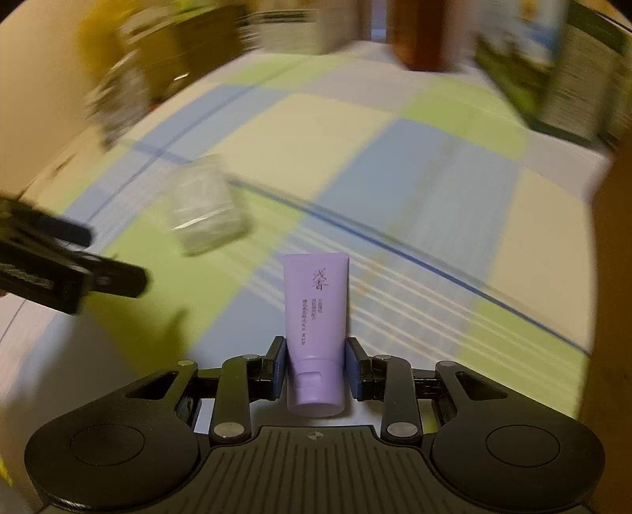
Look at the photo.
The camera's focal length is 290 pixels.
less depth (the spot at pixel (273, 200) vs the spot at pixel (455, 112)): the spot at pixel (273, 200)
viewer distance to the spot at pixel (478, 202): 8 inches
viewer distance to the spot at pixel (447, 312): 7 inches
farther from camera (the spot at pixel (239, 284) vs the spot at pixel (357, 166)): the spot at pixel (357, 166)
estimated depth of the spot at pixel (426, 301): 7 inches
the spot at pixel (478, 202) to the spot at pixel (455, 112) dist: 6 inches
